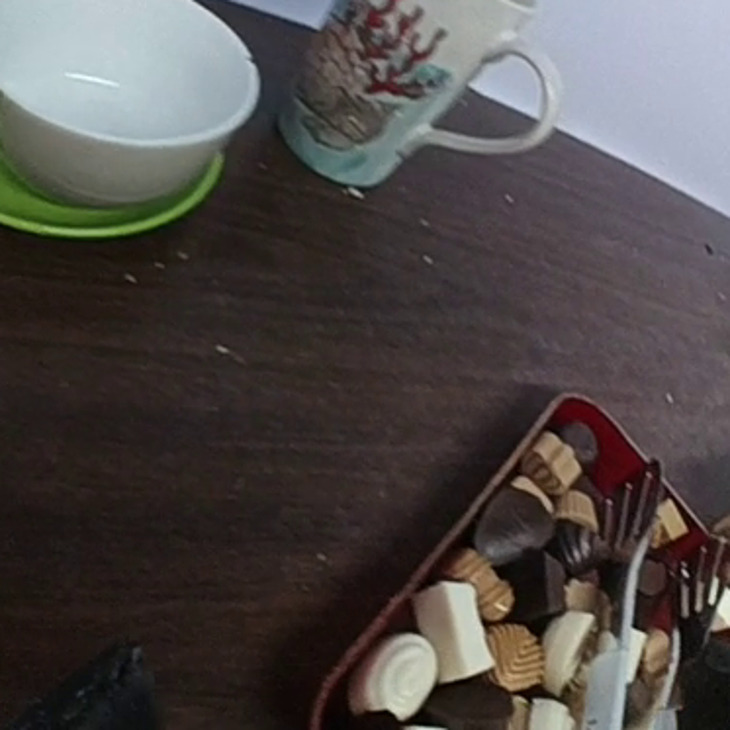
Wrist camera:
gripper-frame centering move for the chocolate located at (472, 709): right: 1.8 cm / down: 10.8 cm
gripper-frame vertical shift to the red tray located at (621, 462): down: 11.2 cm
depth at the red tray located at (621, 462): 34.2 cm
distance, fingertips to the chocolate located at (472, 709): 12.9 cm
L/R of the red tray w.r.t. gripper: right
